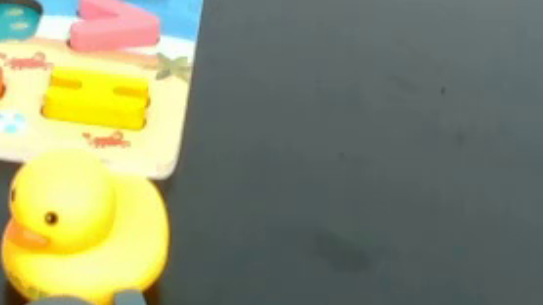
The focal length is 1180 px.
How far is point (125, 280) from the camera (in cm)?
26.8
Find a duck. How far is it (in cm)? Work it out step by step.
Location: (83, 223)
Opposite edges: (11, 217), (169, 242)
Apparent size = √((169 - 11)² + (242 - 217)²) = 160 px
Physical size ≈ 3.7 cm
Distance = focal length · physical size / apparent size = 1180 · 3.7 / 160 = 27.3 cm
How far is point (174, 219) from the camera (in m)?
0.305
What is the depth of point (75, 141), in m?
0.320
